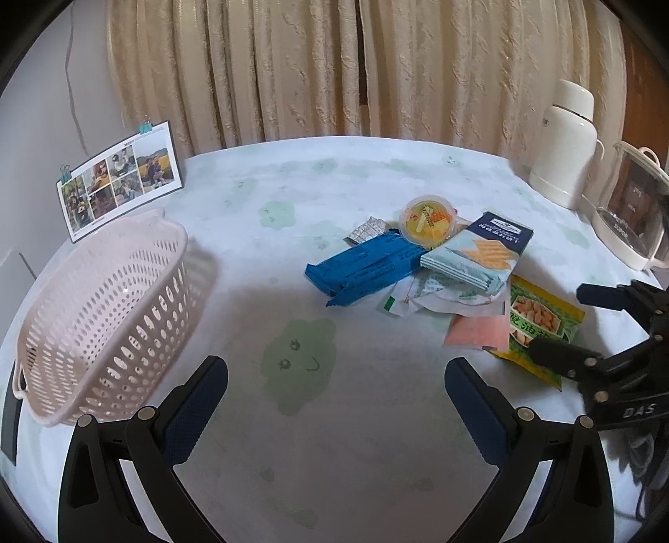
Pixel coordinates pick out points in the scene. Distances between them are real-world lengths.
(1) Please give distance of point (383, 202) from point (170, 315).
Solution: Estimated: 25.9 centimetres.
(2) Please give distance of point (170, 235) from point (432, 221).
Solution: Estimated: 19.6 centimetres.
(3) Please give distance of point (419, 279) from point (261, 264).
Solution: Estimated: 13.7 centimetres.
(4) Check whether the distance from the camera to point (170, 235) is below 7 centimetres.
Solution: No
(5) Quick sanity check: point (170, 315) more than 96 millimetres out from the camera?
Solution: Yes
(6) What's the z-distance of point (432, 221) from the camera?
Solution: 18.9 centimetres from the camera.
